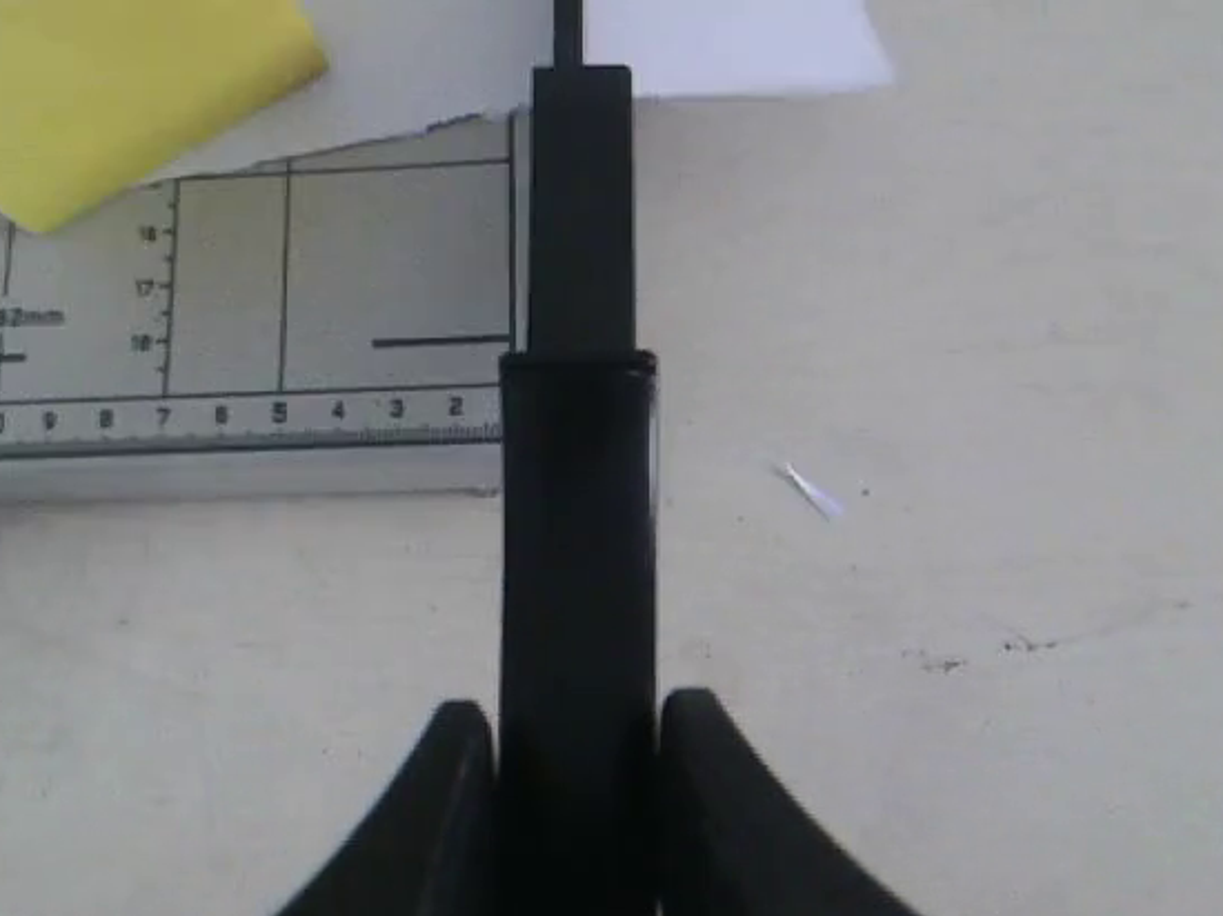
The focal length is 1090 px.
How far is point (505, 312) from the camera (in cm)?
18.2
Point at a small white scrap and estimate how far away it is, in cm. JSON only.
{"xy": [812, 490], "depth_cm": 20.9}
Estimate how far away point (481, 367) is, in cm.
18.1
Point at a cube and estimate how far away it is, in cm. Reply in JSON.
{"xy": [72, 90], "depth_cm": 17.0}
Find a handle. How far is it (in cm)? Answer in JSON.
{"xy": [577, 556], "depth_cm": 10.1}
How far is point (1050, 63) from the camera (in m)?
0.220
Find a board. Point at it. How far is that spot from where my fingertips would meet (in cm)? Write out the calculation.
Where the fingertips would meet: pixel (562, 774), depth ≈ 12.0 cm
Board: pixel (194, 312), depth ≈ 18.8 cm
Ahead = object depth − fingertip depth = 18.8 − 12.0 = 6.8 cm
Right of the fingertips ≈ -6.3 cm
Down from the fingertips ≈ -6.1 cm
Total distance = √(ahead² + right² + down²) = √(6.8² + (-6.3)² + (-6.1)²) = 11.1 cm
